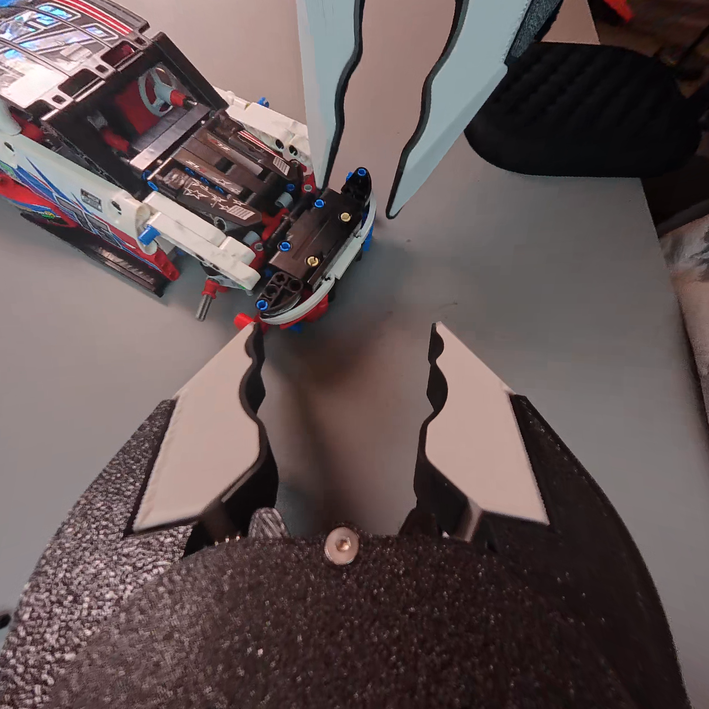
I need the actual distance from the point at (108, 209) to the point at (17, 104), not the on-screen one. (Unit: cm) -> 4.3 centimetres
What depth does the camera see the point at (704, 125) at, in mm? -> 503 millimetres
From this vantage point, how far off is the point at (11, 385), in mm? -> 151 millimetres
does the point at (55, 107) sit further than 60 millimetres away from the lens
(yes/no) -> Yes
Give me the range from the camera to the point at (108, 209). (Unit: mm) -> 139 millimetres
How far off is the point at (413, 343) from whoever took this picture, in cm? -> 17.5 centimetres
